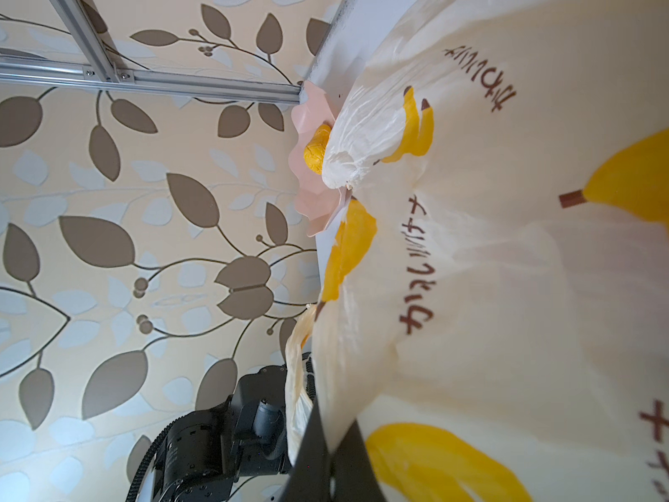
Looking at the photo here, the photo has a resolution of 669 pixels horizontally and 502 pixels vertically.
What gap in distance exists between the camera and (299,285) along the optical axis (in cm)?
82.1

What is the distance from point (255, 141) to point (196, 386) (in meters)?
0.627

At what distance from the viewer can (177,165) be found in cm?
70.4

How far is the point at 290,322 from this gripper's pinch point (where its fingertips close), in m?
0.734

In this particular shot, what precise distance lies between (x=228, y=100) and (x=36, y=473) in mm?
897

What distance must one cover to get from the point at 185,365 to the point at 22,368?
0.995 ft

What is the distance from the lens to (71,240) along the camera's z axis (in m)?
0.610

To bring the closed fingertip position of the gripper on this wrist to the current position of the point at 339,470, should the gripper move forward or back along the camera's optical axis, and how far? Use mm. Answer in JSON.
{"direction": "back", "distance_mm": 28}

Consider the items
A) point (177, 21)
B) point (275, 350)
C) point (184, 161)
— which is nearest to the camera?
point (177, 21)

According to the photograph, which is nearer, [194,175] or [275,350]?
[194,175]

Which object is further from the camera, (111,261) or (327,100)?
(111,261)

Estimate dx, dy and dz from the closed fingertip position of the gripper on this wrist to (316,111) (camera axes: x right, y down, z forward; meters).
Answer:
(-0.032, -0.296, 0.435)

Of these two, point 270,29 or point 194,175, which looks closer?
point 270,29

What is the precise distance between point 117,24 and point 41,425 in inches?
30.14

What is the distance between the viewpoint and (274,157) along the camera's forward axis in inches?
31.94

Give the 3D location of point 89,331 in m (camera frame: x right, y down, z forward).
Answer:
(-0.547, 0.168, 0.615)

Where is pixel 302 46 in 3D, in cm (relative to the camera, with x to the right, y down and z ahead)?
(-7.3, -43.7, 63.5)

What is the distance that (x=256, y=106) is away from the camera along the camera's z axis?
0.800m

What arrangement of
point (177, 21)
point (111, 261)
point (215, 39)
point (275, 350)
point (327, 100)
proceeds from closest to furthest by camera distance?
1. point (327, 100)
2. point (177, 21)
3. point (215, 39)
4. point (111, 261)
5. point (275, 350)

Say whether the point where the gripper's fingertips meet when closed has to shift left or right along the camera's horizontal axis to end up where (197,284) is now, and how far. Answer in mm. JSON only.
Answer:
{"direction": "left", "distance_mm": 349}

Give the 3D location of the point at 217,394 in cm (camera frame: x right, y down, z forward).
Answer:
(-30.2, 34.4, 71.9)

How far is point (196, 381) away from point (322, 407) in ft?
2.461

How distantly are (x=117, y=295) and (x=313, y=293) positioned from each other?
1.590 feet

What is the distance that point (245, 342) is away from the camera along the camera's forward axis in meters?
0.753

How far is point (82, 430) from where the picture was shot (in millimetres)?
603

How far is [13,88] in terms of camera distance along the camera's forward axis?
1.907ft

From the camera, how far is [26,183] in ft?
1.914
